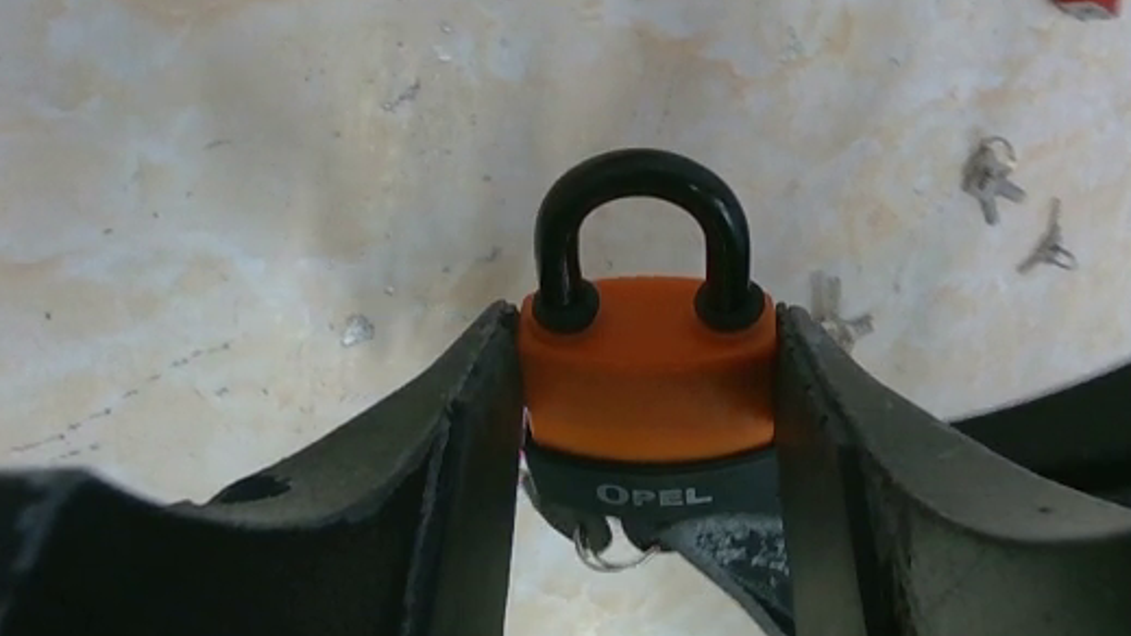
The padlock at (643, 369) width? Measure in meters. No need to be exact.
roughly 0.04 m
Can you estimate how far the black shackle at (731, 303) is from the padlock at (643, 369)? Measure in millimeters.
roughly 17 mm
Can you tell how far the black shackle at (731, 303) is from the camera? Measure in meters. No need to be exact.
roughly 0.13 m
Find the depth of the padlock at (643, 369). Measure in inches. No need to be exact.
roughly 5 in
